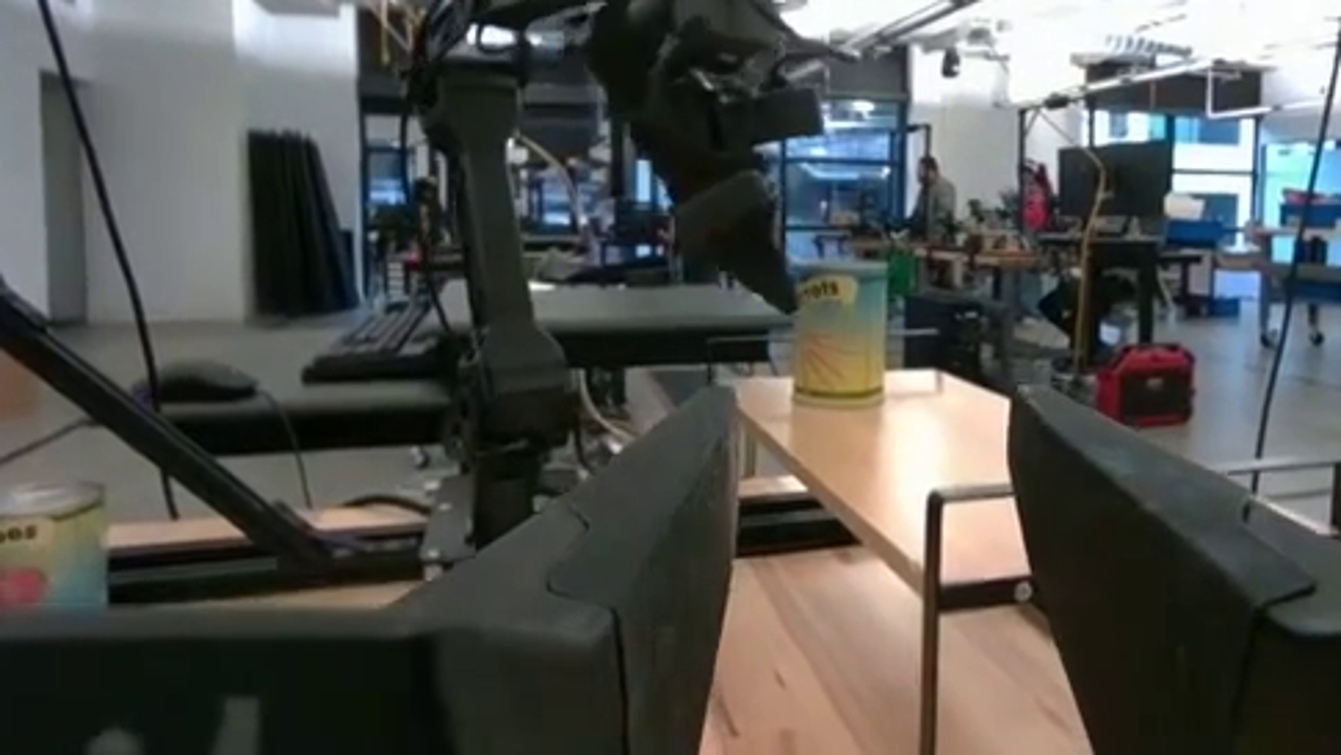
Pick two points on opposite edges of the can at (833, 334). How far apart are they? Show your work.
Real size ≈ 6.3 cm
Opposite edges: (797, 334), (886, 334)
Size in pixels = 886 − 797 = 89 px
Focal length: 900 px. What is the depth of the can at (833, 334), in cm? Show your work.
Distance from the camera = focal length × real size / size in pixels = 900 × 6.3 / 89 = 63.7 cm
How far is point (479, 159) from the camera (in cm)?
70.1
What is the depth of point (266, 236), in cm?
471.6
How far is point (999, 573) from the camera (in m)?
0.337
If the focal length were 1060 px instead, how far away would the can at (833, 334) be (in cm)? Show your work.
Distance from the camera = focal length × real size / size in pixels = 1060 × 6.3 / 89 = 75.0 cm
